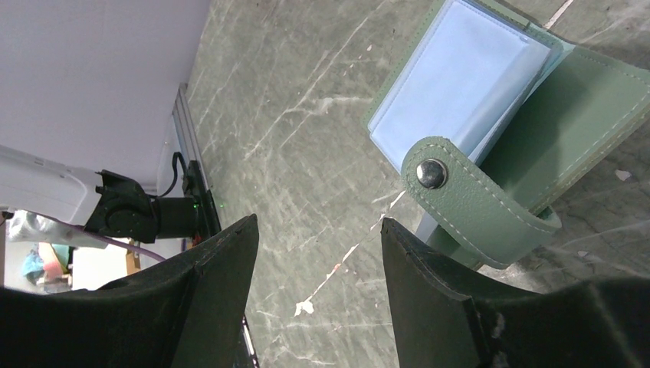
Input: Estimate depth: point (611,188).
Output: 5.2 in
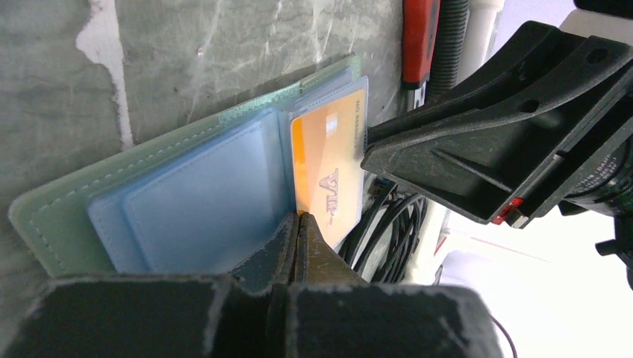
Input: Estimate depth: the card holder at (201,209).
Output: 4.2 in
